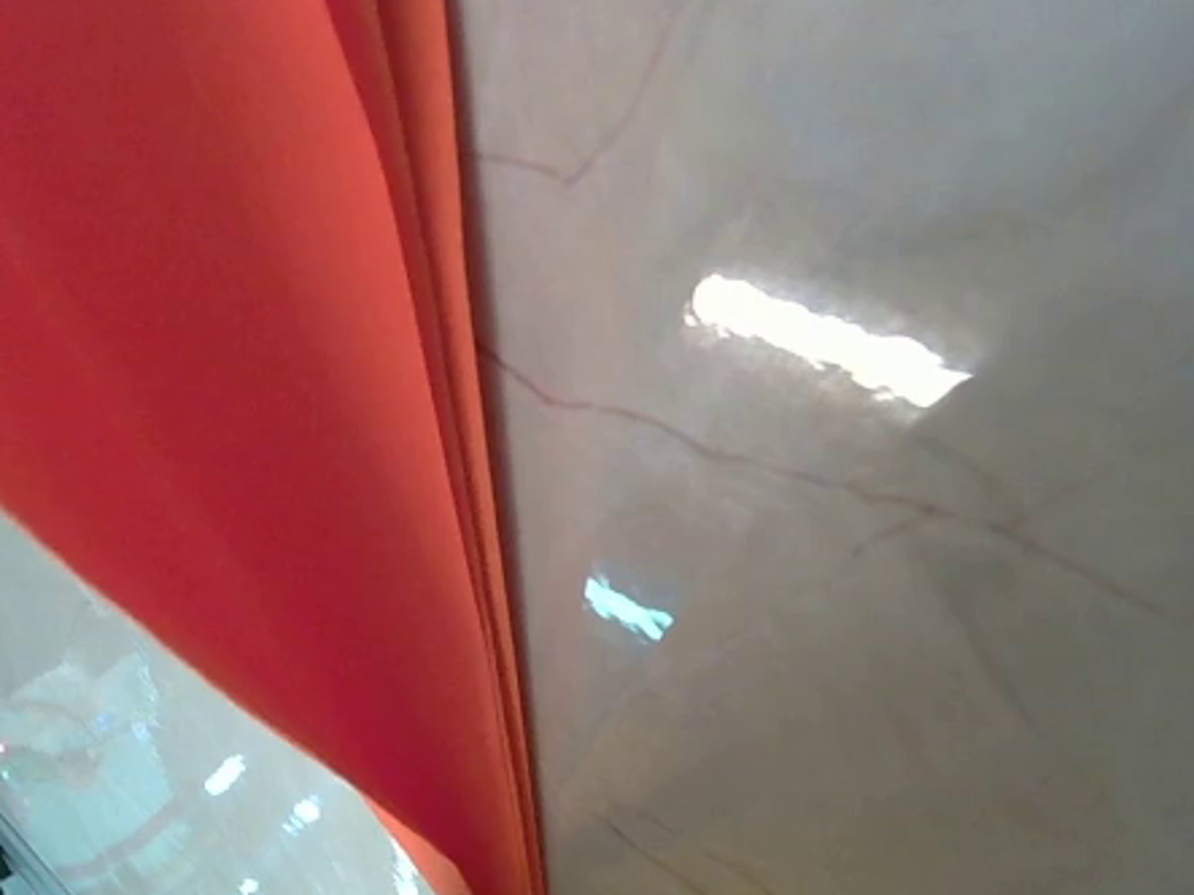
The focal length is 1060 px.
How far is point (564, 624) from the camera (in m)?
0.067
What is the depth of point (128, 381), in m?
0.074
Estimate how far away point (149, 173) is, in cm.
6.3
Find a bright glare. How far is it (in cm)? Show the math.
Pixel: (828, 338)
Opposite edges: (690, 298), (952, 389)
Apparent span = sqrt((952 - 690)^2 + (389 - 298)^2) = 277 px
Physical span: about 1.2 cm
Distance from the camera = focal length * physical span / apparent span = 1060 * 1.2 / 277 = 4.6 cm
